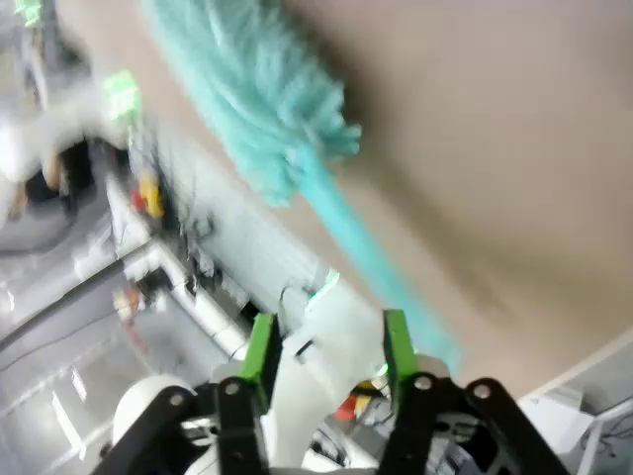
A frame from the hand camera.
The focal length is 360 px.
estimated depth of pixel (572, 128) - 14.0 cm
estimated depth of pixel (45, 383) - 217.3 cm
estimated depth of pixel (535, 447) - 6.7 cm
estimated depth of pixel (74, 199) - 237.9 cm
